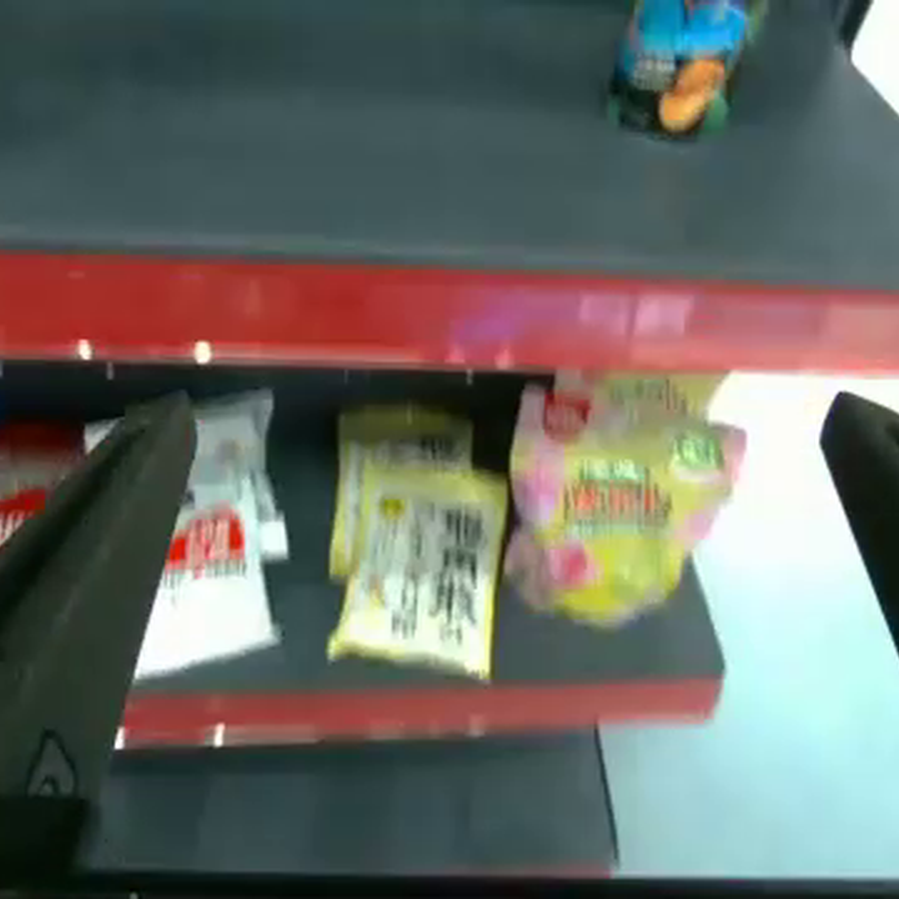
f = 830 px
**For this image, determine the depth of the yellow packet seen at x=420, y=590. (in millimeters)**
699 millimeters

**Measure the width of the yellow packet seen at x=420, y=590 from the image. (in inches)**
4.7 inches

